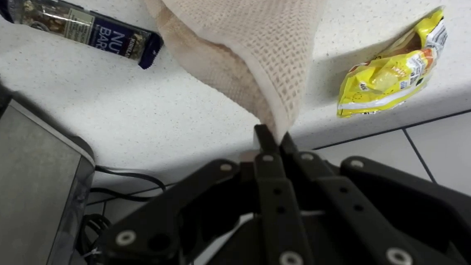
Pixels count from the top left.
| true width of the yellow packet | 6.4 centimetres |
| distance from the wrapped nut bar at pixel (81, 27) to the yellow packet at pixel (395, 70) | 33.1 centimetres |
